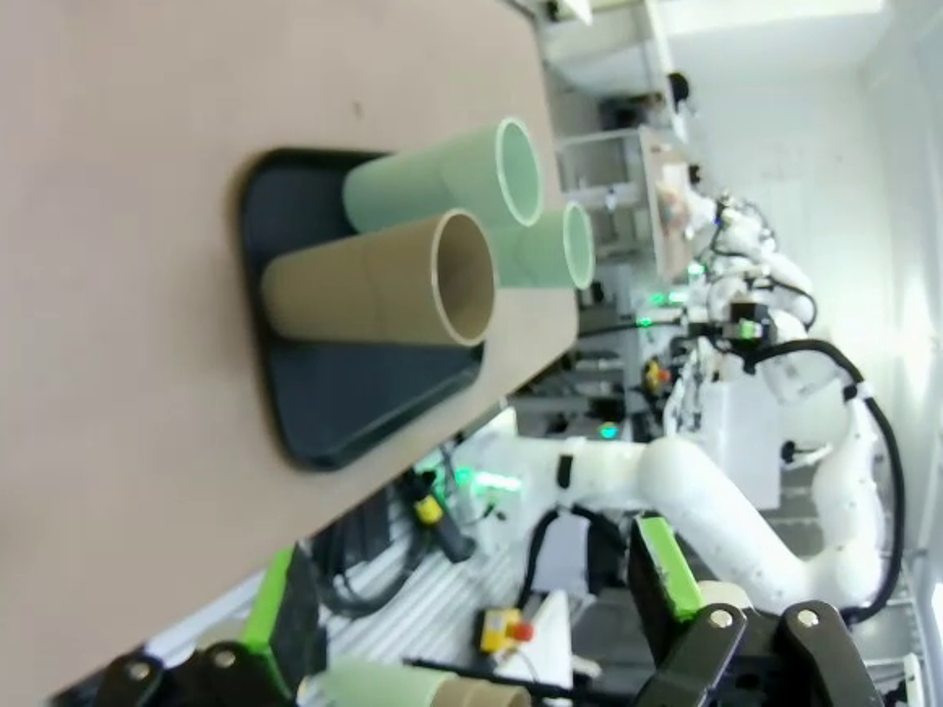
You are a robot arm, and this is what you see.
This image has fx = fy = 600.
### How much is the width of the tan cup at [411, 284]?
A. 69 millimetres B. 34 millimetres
A. 69 millimetres

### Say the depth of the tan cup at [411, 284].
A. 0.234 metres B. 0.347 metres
B. 0.347 metres

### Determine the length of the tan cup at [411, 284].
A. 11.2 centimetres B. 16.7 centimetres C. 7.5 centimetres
B. 16.7 centimetres

